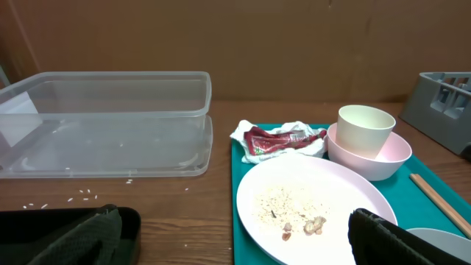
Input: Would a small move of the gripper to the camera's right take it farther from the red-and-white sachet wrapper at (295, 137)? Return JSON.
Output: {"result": "no"}
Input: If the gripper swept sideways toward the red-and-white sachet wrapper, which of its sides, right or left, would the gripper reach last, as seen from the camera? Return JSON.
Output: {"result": "right"}
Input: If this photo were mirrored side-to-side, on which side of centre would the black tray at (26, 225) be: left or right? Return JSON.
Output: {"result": "right"}
